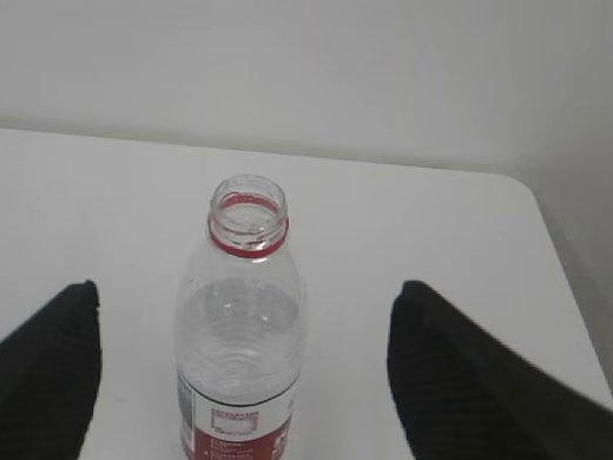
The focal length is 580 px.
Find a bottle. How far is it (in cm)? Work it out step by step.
Pixel: (239, 306)
Opposite edges: (176, 328), (304, 332)
Span in pixels = √((304 - 176)² + (332 - 328)²) = 128 px
Actual span ≈ 5.8 cm
Distance = focal length × actual span / span in pixels = 580 × 5.8 / 128 = 26.3 cm
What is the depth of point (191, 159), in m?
0.567
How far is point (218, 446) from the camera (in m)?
0.289
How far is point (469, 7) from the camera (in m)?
0.472
